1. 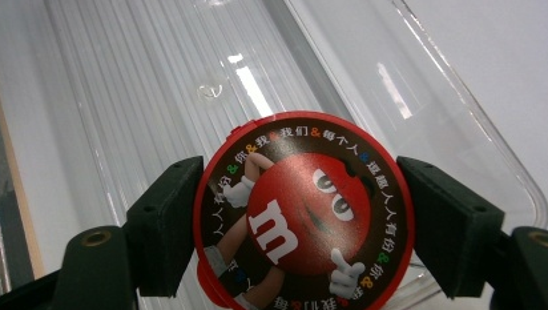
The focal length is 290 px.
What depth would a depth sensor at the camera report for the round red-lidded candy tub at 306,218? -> 2.8 inches.
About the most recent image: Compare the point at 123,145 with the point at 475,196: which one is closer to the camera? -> The point at 475,196.
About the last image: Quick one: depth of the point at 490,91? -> 7.3 inches.
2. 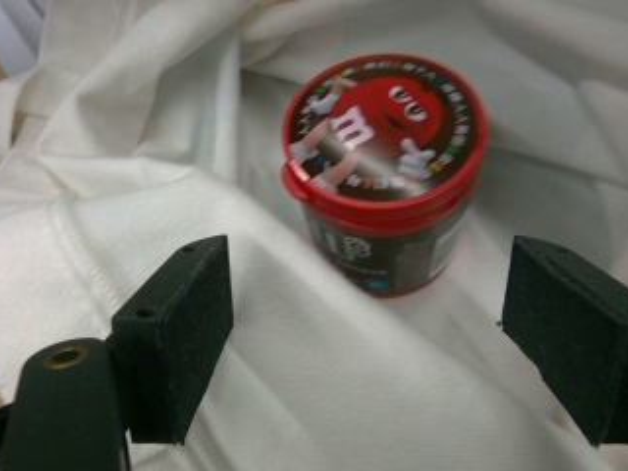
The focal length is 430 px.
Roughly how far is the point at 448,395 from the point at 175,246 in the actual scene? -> 3.2 inches.
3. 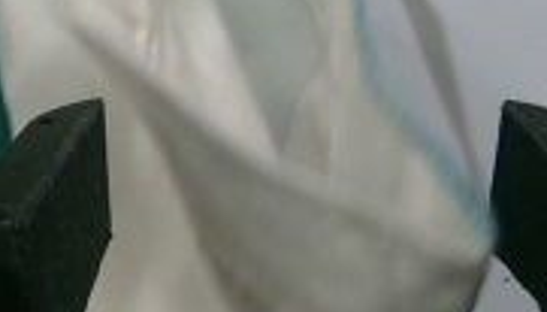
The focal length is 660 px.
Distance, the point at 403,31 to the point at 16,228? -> 11.3 inches.
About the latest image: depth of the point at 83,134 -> 3.5 inches.
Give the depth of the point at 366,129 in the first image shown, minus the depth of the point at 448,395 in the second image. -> 2.6 inches.
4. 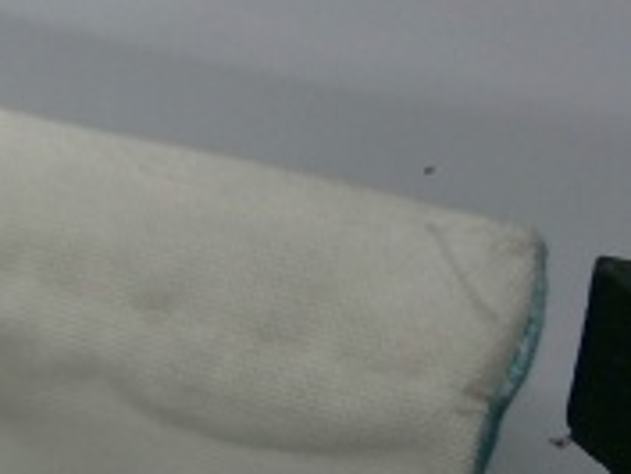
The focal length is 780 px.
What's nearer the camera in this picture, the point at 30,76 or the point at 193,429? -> The point at 193,429.
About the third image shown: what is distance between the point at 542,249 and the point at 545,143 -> 0.5 inches.
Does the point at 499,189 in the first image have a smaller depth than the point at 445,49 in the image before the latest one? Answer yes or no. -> Yes.
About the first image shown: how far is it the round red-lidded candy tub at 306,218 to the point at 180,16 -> 7.2 inches.
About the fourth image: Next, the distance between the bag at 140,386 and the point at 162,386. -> 0.2 inches.
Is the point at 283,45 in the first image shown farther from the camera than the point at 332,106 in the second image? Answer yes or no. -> Yes.
